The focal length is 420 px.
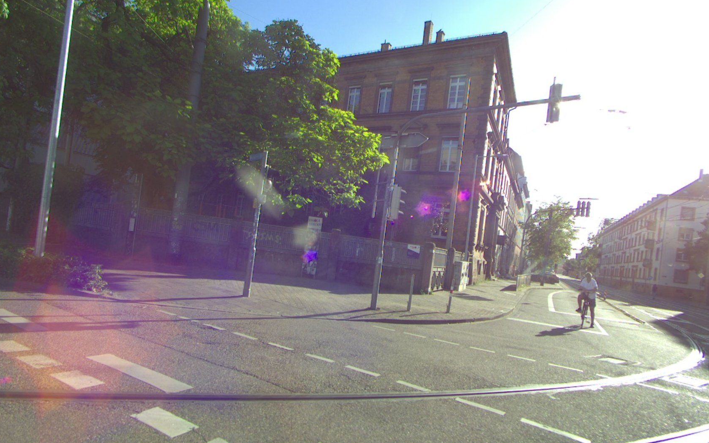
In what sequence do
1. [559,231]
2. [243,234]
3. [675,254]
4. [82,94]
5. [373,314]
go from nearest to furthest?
1. [373,314]
2. [82,94]
3. [243,234]
4. [559,231]
5. [675,254]

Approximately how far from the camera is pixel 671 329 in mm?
16368

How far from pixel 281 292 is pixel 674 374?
29.2 feet

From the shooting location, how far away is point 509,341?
912 cm

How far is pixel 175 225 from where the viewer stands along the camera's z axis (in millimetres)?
13651

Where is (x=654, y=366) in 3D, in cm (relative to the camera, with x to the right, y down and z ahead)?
(591, 276, 808)

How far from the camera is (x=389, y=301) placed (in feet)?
42.5

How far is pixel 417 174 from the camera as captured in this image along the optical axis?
29.0 meters

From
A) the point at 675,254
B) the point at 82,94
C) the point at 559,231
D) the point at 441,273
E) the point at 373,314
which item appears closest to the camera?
the point at 373,314

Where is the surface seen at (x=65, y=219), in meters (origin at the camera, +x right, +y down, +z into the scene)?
(-11.25, -0.07, 16.17)

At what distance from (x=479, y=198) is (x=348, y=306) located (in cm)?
1821

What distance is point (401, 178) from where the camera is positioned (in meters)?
29.6

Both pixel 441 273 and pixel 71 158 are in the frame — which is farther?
pixel 71 158

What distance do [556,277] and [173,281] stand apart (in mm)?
60811

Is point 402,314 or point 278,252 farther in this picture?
point 278,252

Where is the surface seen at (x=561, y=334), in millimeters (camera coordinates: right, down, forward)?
(5710, 2991, 11338)

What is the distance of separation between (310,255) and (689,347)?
11.7 metres

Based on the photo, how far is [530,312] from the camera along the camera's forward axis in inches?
665

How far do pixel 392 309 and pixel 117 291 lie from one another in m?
6.63

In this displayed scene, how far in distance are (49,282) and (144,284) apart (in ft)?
6.62

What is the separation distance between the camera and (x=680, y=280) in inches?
2526

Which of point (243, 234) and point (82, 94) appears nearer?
point (82, 94)

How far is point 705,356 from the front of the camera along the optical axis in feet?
33.2
